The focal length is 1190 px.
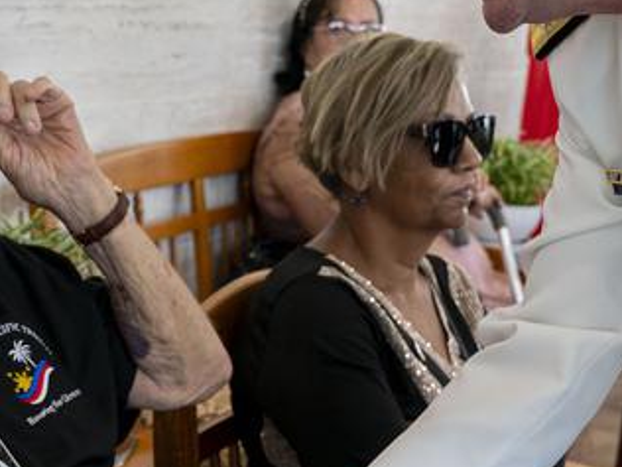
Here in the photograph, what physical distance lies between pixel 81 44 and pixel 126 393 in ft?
5.02

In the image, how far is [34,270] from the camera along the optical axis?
1.76 metres

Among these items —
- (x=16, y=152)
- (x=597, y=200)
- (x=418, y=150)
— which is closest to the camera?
(x=597, y=200)

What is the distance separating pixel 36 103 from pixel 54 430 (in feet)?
1.55

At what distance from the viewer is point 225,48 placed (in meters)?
3.71

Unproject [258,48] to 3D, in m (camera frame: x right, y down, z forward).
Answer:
(-0.17, -0.60, 3.86)

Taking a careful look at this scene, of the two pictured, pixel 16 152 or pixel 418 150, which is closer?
pixel 16 152

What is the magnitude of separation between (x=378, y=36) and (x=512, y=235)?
1.96m

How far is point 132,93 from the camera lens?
3386 millimetres

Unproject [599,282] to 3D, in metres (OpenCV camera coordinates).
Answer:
(0.34, 0.06, 1.38)

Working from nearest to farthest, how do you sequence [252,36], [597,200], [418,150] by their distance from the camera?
[597,200] → [418,150] → [252,36]

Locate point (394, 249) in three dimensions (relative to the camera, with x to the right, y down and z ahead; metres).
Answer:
(0.15, 0.03, 2.19)

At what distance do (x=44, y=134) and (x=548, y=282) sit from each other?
2.63 ft

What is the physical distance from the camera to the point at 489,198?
152 inches

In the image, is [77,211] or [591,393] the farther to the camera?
[77,211]

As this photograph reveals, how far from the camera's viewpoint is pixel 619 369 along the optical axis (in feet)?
4.71

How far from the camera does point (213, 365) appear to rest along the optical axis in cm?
191

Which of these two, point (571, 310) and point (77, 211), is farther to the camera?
point (77, 211)

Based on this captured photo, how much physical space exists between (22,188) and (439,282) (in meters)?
0.88

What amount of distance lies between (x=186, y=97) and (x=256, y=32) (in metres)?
0.40

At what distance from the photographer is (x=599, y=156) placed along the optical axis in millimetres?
1368

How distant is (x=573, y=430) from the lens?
1.41m

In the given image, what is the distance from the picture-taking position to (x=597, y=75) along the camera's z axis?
1.34 metres
